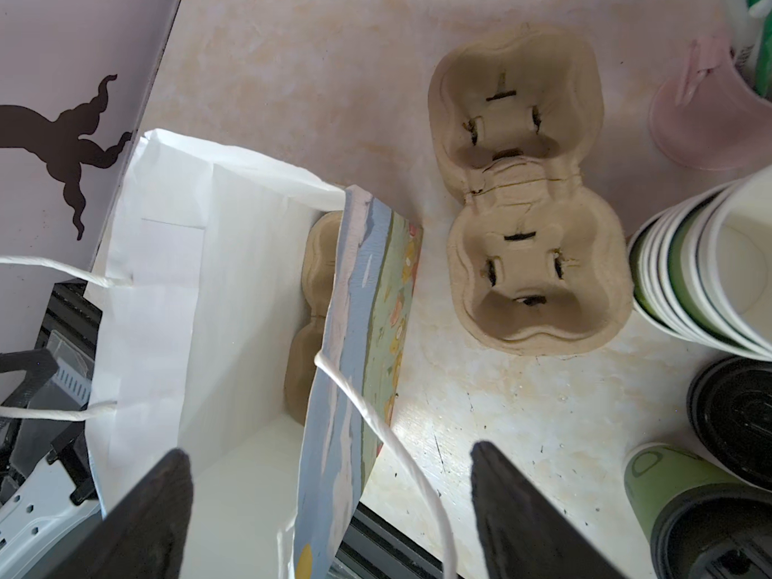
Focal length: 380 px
- Measure the gap from the fingertips to the black lid at [763, 414]. Answer in a sentence.
- The distance from the fingertips to the black lid at [763, 414] is 0.383 meters.
